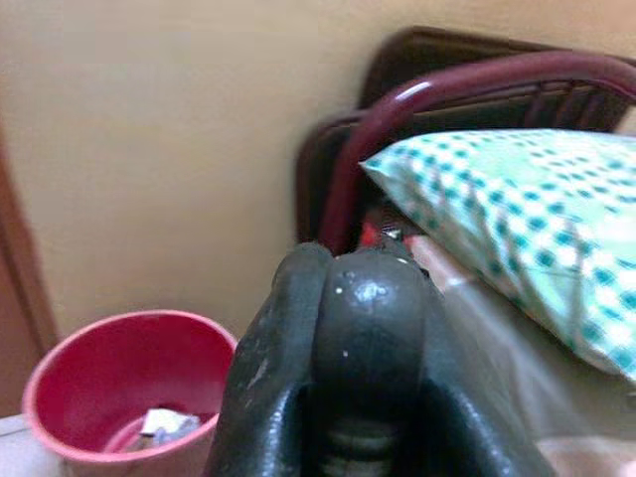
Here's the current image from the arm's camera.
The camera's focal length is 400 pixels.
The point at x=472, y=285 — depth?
About 46.1 cm.

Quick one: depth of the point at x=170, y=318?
About 73.0 cm.

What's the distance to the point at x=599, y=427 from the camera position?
About 34.7 cm.

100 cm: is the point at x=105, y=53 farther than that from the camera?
Nope.

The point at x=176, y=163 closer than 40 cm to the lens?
Nope.

